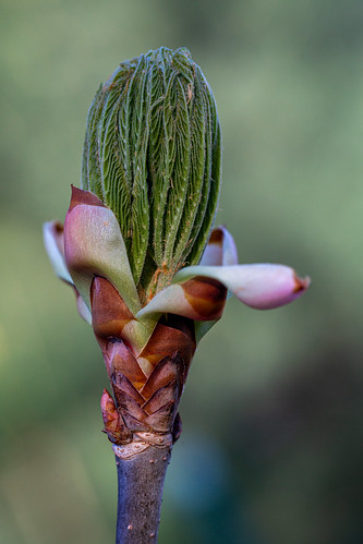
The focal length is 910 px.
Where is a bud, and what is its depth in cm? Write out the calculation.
Pixel: (155, 162)
Endpoints: (150, 51), (161, 287)
Span in the image = sqrt((161 - 150)^2 + (287 - 51)^2) = 236 px
Physical span ≈ 2.9 cm
Distance from the camera = focal length * physical span / span in the image = 910 * 2.9 / 236 = 11.2 cm
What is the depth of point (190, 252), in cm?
11.5
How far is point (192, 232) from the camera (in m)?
0.115
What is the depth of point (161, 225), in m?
0.111
